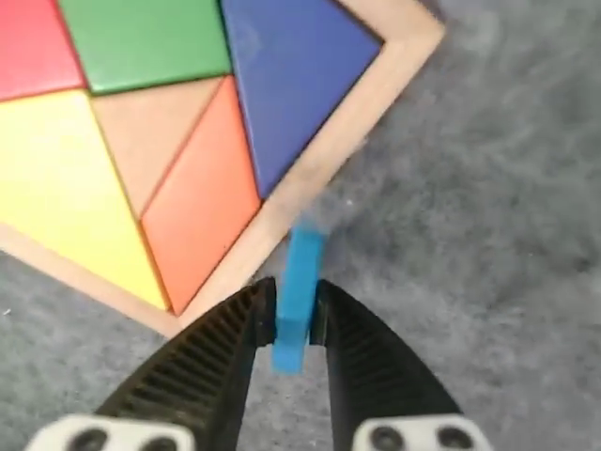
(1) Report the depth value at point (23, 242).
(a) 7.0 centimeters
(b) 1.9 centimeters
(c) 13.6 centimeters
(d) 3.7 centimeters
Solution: c
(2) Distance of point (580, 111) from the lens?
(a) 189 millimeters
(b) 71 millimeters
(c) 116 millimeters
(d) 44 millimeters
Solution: c
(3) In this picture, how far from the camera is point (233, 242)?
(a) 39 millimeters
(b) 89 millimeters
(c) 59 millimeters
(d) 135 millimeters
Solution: d
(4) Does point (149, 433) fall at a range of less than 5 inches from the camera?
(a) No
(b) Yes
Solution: b
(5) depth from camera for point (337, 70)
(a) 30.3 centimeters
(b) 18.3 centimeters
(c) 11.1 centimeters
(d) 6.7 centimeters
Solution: c
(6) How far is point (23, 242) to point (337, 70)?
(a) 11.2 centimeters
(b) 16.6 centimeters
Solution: a
